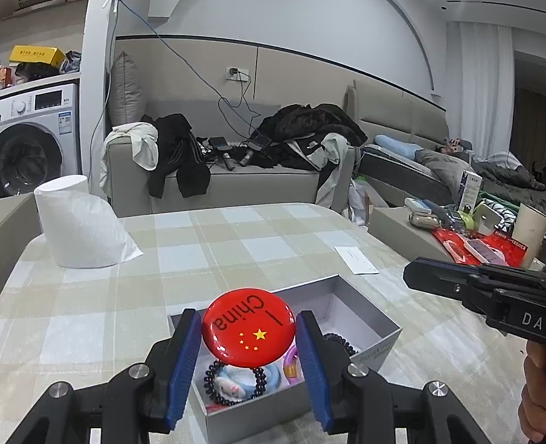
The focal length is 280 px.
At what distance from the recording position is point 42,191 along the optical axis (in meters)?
0.294

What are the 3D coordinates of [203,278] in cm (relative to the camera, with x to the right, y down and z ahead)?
(-9.4, 7.6, 36.1)

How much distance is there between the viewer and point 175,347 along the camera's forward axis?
8.5 centimetres

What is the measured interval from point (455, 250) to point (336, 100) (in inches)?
82.40

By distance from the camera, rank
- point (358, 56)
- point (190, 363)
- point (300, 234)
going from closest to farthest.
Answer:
point (190, 363) < point (300, 234) < point (358, 56)

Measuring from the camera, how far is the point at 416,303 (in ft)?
1.185

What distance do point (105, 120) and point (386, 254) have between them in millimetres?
1395

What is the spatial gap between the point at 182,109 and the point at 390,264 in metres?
1.616

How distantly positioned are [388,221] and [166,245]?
440 mm

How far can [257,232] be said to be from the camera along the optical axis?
0.513 metres

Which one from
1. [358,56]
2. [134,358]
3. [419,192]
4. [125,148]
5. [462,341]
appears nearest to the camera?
[134,358]

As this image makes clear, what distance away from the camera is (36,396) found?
14.2 cm

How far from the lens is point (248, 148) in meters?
1.443

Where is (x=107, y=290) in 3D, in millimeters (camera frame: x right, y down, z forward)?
(-212, 85, 304)

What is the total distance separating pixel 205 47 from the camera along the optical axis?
5.298ft

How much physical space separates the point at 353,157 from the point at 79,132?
59.25 inches

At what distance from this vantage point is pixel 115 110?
3.975 ft

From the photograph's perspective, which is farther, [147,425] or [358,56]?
[358,56]

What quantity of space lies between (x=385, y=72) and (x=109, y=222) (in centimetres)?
284.1

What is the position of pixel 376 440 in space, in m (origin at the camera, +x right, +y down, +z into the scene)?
(0.026, 0.050, 0.047)

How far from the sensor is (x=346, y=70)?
2140 millimetres

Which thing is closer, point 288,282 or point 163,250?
point 288,282

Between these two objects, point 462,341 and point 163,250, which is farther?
point 163,250
